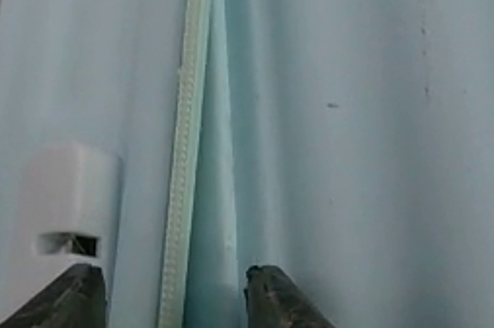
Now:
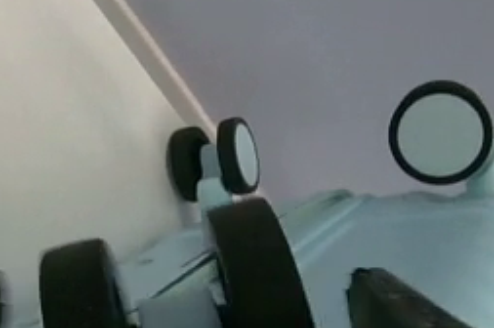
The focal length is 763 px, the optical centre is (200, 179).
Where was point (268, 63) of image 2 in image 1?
out of view
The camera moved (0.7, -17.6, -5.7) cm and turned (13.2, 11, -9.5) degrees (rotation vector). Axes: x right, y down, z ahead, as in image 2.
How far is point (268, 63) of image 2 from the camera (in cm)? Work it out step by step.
In image 1: out of view, so can't triangulate
Estimated depth ≈ 54.9 cm
